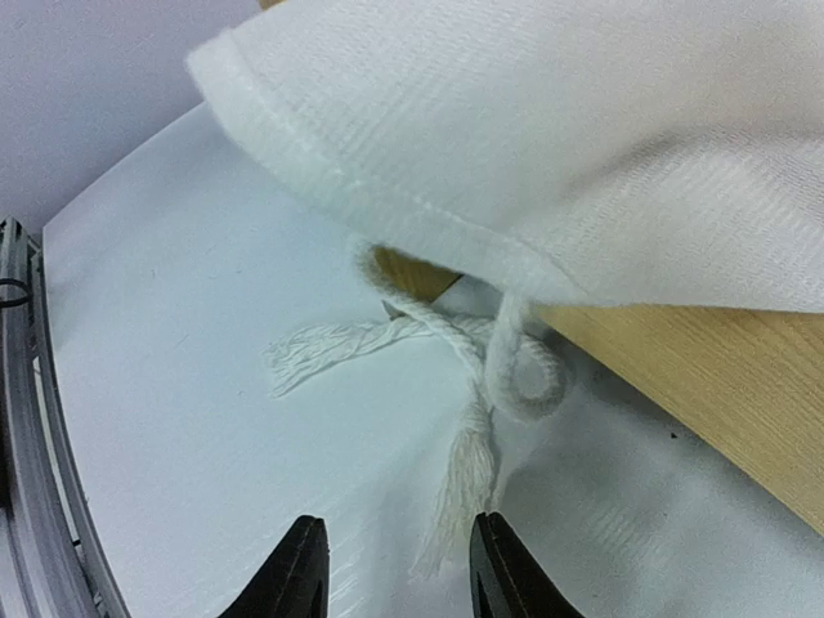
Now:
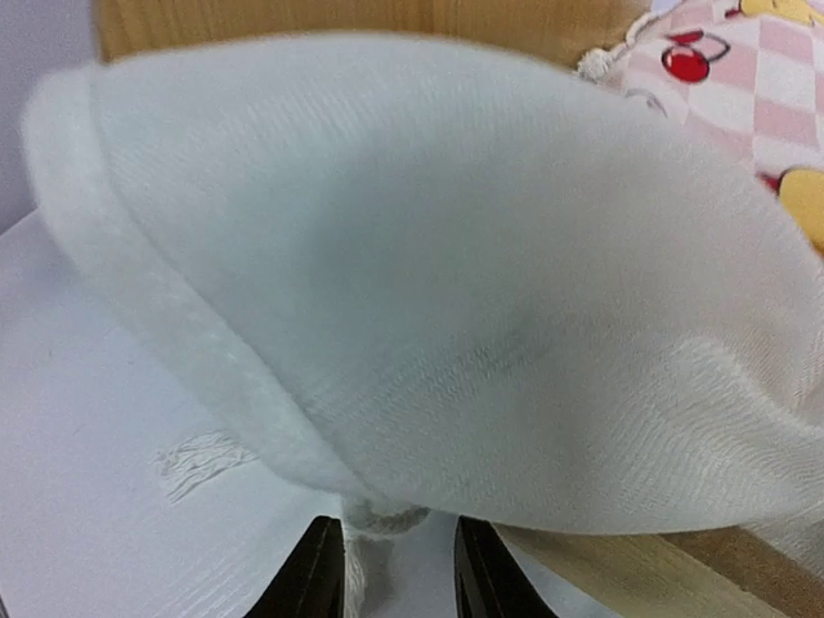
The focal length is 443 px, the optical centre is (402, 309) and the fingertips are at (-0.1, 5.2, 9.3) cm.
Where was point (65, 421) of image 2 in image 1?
[168, 330]
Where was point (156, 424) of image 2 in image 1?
[267, 319]
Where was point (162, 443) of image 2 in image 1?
[274, 336]
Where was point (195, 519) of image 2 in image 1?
[304, 411]
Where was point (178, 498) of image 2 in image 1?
[285, 392]
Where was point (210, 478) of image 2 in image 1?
[322, 370]
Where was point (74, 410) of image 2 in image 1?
[178, 317]
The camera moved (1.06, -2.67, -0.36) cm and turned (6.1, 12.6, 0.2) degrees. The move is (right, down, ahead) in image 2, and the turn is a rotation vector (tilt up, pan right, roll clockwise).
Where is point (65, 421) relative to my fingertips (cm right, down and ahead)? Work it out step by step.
Match in image 1: (168, 330)
Lens distortion: too large to triangulate
Estimated depth ≈ 17.0 cm
Right of the camera ≈ -16.7 cm
Down from the camera ≈ 5.5 cm
Offset = (right, down, depth) − fingertips = (-16.7, 5.5, 17.0) − (-0.1, 5.2, 9.3) = (-16.6, 0.3, 7.7) cm
Is that point where the fingertips would close? no
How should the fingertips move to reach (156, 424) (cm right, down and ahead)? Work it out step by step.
Match in image 1: (267, 319)
Lens distortion: too large to triangulate
Estimated depth ≈ 17.1 cm
Right of the camera ≈ -10.9 cm
Down from the camera ≈ 5.1 cm
Offset = (right, down, depth) − fingertips = (-10.9, 5.1, 17.1) − (-0.1, 5.2, 9.3) = (-10.8, -0.1, 7.8) cm
Is that point where the fingertips would close? no
